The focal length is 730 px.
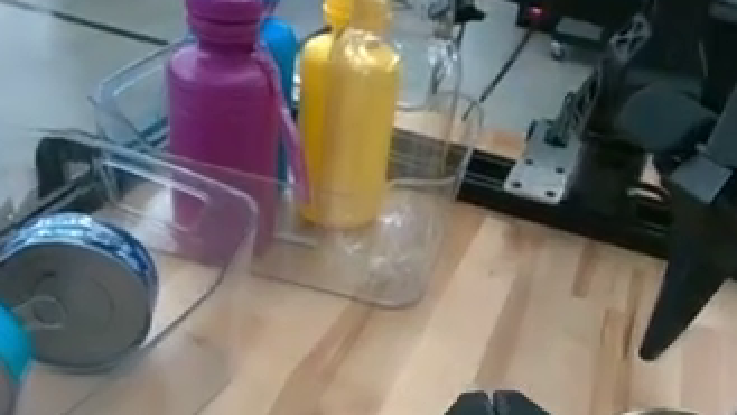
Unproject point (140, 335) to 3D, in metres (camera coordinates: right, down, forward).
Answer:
(-0.129, 0.073, 0.417)

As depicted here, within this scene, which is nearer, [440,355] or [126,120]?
[440,355]

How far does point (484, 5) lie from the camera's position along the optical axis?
107.4 centimetres

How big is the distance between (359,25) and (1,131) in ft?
7.98

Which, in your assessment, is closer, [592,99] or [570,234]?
[592,99]

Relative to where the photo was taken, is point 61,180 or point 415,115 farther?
point 61,180

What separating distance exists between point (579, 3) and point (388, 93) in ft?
1.71

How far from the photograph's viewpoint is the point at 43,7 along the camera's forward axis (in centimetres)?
367.2

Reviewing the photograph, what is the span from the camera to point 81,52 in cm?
325.6

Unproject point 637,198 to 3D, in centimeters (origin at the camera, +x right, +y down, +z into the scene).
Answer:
(23.5, -0.8, 62.2)

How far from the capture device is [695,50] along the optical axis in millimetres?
527

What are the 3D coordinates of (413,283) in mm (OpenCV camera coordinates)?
(33, 56, 526)

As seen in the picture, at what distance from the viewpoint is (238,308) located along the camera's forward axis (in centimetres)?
40.7

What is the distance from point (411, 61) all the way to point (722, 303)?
1.026ft

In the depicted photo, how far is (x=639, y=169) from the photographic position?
1.974 ft

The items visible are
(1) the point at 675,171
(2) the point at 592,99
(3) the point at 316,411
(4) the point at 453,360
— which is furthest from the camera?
(2) the point at 592,99

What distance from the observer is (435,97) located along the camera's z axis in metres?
0.50

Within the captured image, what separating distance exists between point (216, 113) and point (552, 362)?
0.896 feet

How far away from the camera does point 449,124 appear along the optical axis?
0.51m

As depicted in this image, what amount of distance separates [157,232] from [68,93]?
2.66 meters

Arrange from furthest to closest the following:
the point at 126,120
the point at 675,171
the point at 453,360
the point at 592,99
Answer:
the point at 592,99
the point at 126,120
the point at 453,360
the point at 675,171

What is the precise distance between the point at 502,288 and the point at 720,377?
16.6 cm

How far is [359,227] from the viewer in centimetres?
52.5
